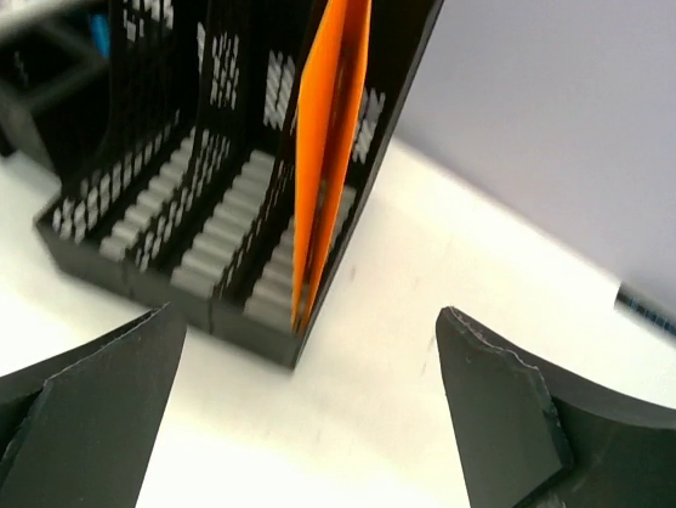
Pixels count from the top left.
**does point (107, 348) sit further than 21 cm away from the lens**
no

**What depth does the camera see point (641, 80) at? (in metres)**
0.455 m

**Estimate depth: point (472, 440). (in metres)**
0.115 m

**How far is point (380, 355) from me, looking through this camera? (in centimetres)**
48.3 cm

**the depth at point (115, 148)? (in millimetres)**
476 mm

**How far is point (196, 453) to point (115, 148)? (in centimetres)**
30.6 cm

